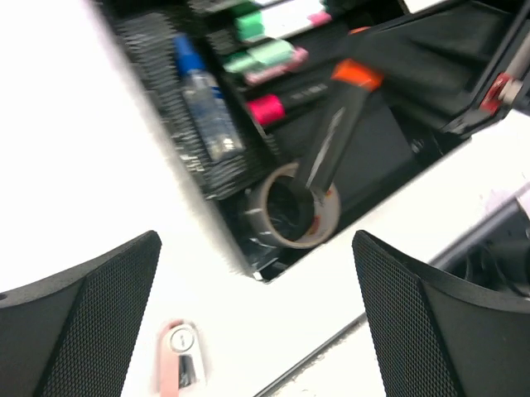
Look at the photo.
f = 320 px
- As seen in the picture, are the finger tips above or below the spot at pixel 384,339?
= above
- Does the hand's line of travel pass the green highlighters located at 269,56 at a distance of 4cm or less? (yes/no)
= yes
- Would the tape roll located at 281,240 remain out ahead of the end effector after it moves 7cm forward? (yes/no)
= yes
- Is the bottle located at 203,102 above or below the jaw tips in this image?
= above
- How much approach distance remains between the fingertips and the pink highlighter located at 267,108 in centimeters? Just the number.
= 22.1
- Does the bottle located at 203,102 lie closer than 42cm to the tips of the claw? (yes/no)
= yes
